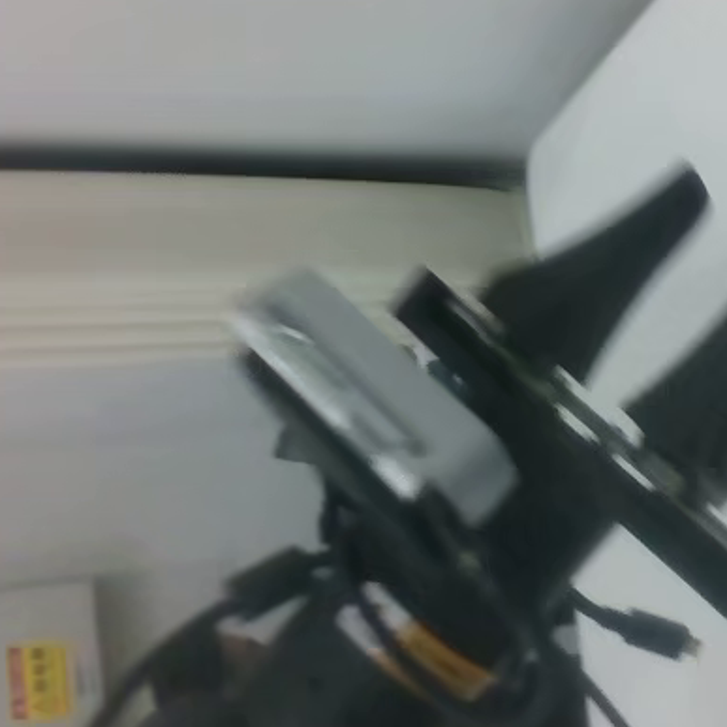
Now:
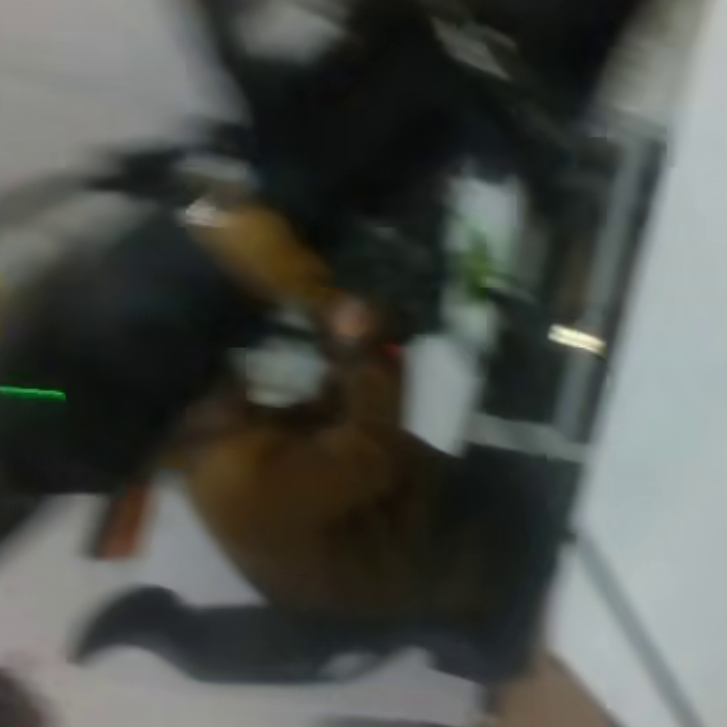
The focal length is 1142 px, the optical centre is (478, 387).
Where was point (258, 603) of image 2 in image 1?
out of view
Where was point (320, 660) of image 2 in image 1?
out of view
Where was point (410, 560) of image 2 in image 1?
out of view
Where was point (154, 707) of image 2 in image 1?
out of view
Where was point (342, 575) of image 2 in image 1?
out of view
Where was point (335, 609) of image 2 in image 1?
out of view
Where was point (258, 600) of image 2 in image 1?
out of view
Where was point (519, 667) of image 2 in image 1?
out of view
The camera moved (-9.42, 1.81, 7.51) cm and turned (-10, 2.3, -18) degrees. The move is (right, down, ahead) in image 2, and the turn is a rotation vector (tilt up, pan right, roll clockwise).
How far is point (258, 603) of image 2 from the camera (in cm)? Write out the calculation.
Same point in image 1: out of view, so can't triangulate
Depth by eye ~ 217.9 cm
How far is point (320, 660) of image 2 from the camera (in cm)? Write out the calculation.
Same point in image 1: out of view, so can't triangulate
Depth by eye ~ 215.3 cm
